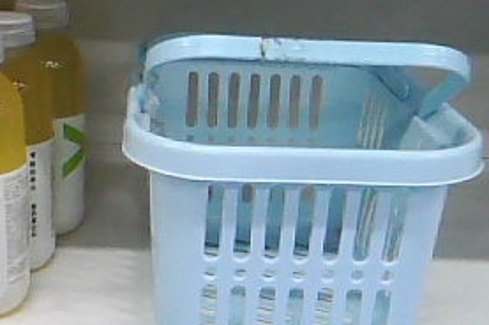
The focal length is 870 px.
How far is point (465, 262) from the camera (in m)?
0.69
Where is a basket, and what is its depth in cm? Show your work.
Pixel: (295, 262)
Edge pixels: (150, 200), (441, 213)
Size in pixels = √((441 − 150)² + (213 − 200)²) = 291 px
True size ≈ 15.9 cm
Distance from the camera = focal length × true size ÷ size in pixels = 870 × 15.9 ÷ 291 = 47.5 cm
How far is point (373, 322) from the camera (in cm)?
51.6
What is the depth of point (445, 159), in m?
0.45
